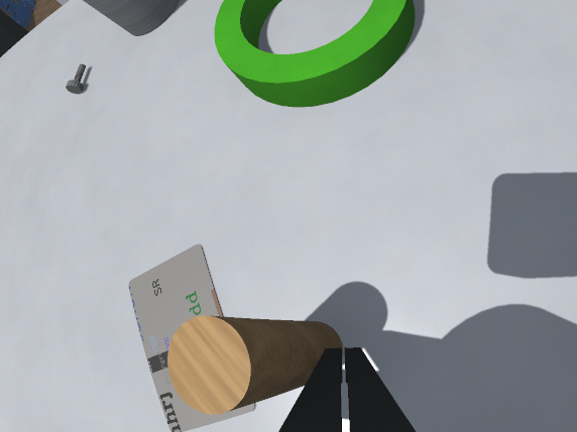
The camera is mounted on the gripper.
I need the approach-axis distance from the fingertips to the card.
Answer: 5.3 centimeters
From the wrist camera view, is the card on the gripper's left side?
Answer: yes
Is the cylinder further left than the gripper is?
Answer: yes
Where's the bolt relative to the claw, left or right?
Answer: left
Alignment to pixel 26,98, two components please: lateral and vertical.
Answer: left: 29.6 centimeters, up: 12.1 centimeters
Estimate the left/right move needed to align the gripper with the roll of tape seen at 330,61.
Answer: left: 0.5 centimeters
